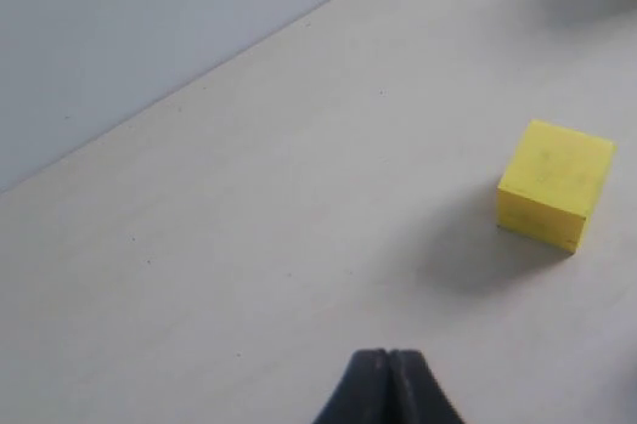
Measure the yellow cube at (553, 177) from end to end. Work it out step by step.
Actual span ≈ 7.9 cm
Edge pixels: (531, 236), (571, 131)
Span in pixels = sqrt((571 - 531)^2 + (236 - 131)^2) = 112 px
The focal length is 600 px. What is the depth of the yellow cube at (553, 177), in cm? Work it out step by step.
Distance from the camera = focal length * actual span / span in pixels = 600 * 7.9 / 112 = 42.3 cm
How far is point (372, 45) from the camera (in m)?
0.546
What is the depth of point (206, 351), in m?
0.445
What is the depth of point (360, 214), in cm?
47.4
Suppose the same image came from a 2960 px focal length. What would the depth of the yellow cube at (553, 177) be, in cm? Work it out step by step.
Distance from the camera = focal length * actual span / span in pixels = 2960 * 7.9 / 112 = 208.8 cm
